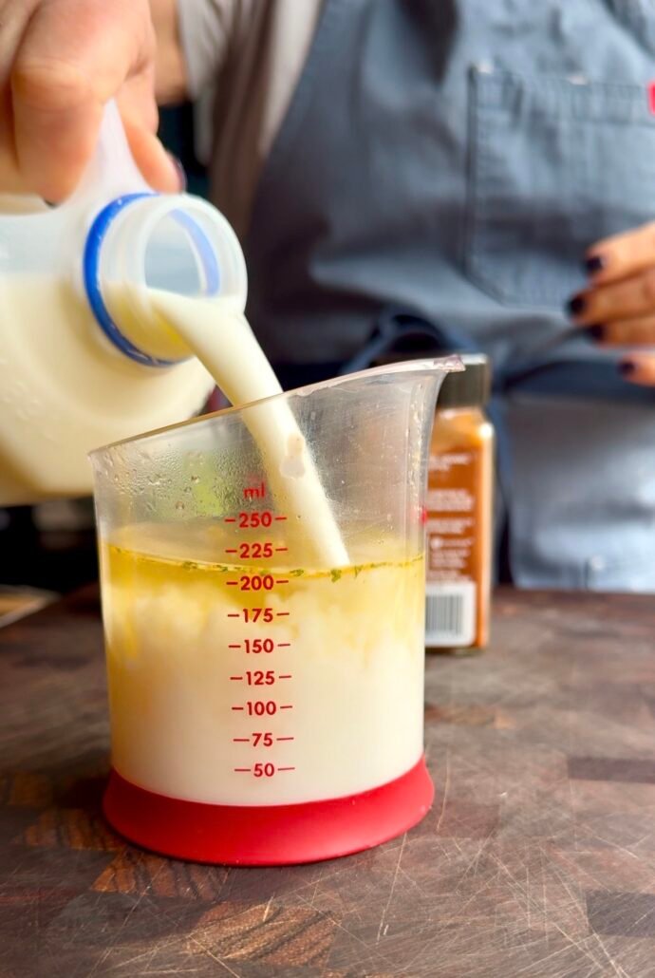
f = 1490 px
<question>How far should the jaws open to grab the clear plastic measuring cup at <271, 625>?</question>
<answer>6.9 cm.</answer>
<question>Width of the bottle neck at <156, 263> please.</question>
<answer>4.1 cm.</answer>
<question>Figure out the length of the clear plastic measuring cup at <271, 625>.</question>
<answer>10.1 cm.</answer>
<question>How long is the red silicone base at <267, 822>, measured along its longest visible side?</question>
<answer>6.6 cm.</answer>
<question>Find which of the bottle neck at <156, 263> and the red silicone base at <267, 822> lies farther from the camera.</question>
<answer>The bottle neck.</answer>
